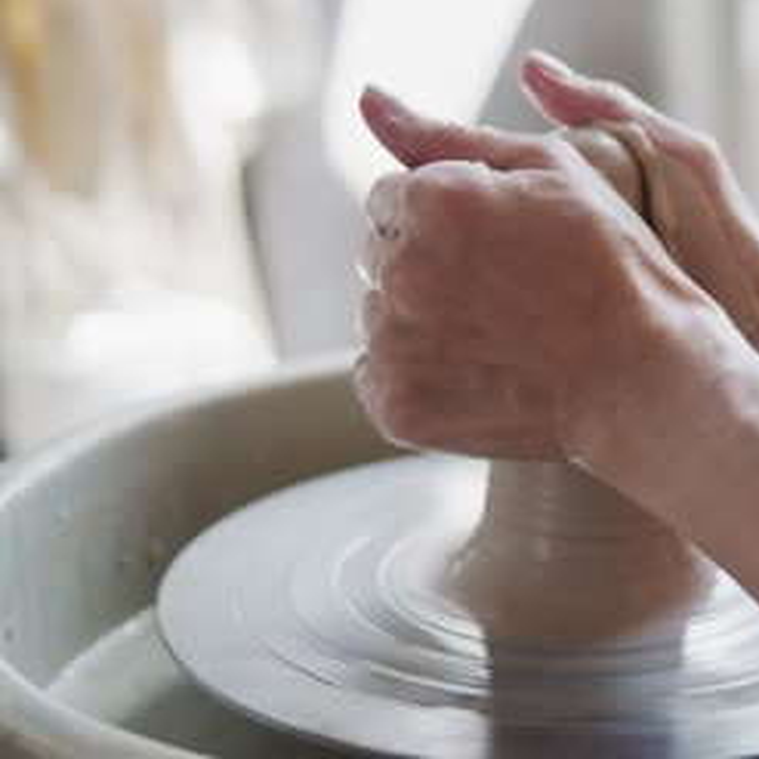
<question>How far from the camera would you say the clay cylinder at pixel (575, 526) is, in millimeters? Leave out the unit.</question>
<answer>1034</answer>
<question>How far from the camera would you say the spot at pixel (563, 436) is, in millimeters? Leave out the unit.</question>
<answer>931</answer>
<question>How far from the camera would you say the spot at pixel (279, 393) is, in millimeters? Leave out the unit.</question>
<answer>1244</answer>
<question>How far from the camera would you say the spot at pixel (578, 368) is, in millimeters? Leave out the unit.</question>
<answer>915</answer>
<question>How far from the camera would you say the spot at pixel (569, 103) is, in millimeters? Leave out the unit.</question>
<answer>1069</answer>
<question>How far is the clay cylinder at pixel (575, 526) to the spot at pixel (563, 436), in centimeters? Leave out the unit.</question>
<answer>11.0</answer>
